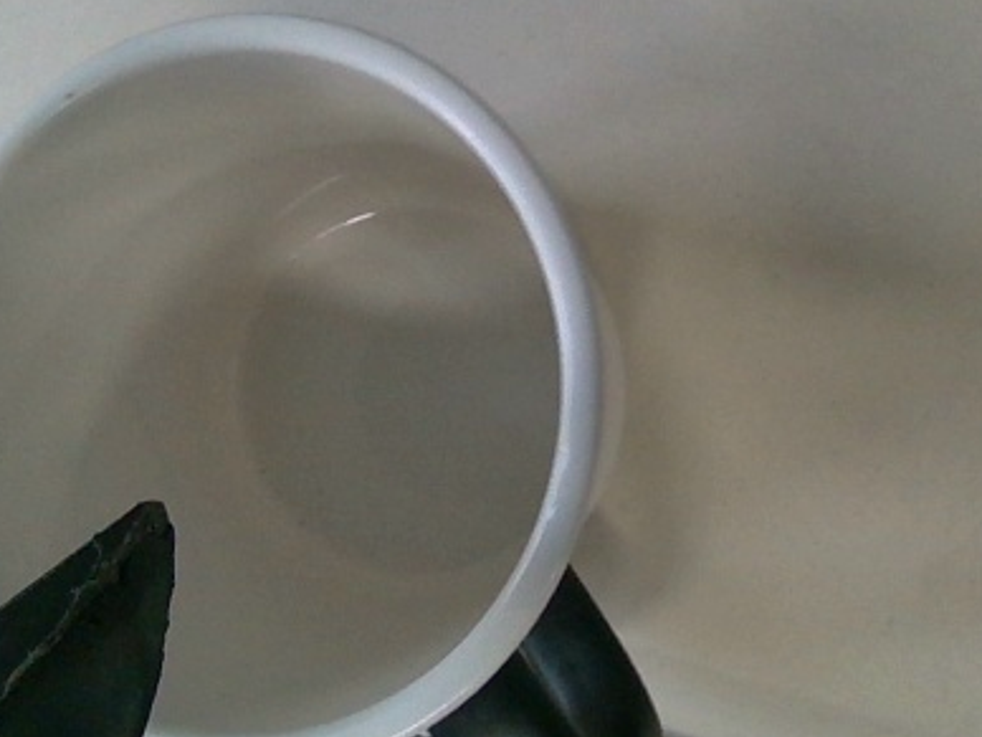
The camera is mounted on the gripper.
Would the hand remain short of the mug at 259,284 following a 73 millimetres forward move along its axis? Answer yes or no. yes
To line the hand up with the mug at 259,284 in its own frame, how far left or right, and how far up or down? 6.2 centimetres to the left, then 3.4 centimetres down
